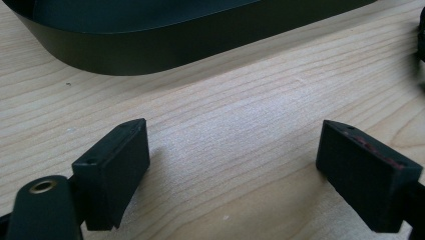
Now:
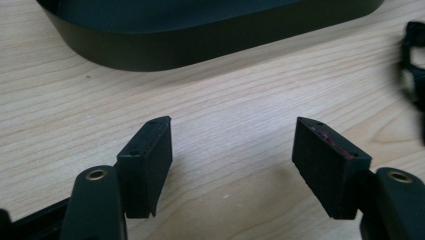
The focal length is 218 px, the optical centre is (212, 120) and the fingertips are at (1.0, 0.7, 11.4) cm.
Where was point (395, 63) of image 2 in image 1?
[411, 54]
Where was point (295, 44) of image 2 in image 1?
[297, 37]
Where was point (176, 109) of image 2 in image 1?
[167, 117]
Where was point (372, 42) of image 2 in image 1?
[384, 31]
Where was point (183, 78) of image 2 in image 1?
[175, 81]
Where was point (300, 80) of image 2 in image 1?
[304, 78]
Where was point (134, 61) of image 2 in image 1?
[119, 64]
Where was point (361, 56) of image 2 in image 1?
[372, 48]
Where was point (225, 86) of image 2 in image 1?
[221, 88]
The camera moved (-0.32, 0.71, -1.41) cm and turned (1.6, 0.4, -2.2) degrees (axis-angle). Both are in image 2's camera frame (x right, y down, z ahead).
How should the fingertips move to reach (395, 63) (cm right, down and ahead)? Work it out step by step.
Match in image 1: (411, 54)
Lens distortion: small
Corrected for the turn = (411, 54) rotated by (-1.6, -0.4, 2.2) degrees = (409, 69)
Shift in x = 409 - 395 = 14 px
Pixels from centre = 409 - 212 = 197 px
Depth = (focal length * move right - pixels from centre * move ahead) / shift = (218 * (-0.32) - 197 * (-1.41)) / 14 = (-69.76 - (-277.77)) / 14 = 208.01 / 14 = 14.9 cm
Right of the camera = (x - centre x) * depth / focal length = (395 - 212) * 14.9 / 218 = 12.5 cm
Down from the camera = (y - centre y) * depth / focal length = (63 - 120) * 14.9 / 218 = -3.9 cm
Offset = (right, down, depth) - fingertips = (12.5, -3.9, 14.9) - (1.0, 0.7, 11.4) = (11.5, -4.6, 3.5) cm
Is that point where the fingertips would close? no
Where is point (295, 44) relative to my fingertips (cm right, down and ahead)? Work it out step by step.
Match in image 1: (297, 37)
Lens distortion: small
Corrected for the turn = (297, 37) rotated by (-1.6, -0.4, 2.2) degrees = (297, 47)
Shift in y = 47 - 44 = 3 px, too small to triangulate
Depth by eye: about 15.8 cm
Right of the camera = (x - centre x) * depth / focal length = (295 - 212) * 15.8 / 218 = 6.0 cm
Down from the camera = (y - centre y) * depth / focal length = (44 - 120) * 15.8 / 218 = -5.5 cm
Offset = (right, down, depth) - fingertips = (6.0, -5.5, 15.8) - (1.0, 0.7, 11.4) = (5.0, -6.2, 4.4) cm
Is that point where the fingertips would close? no
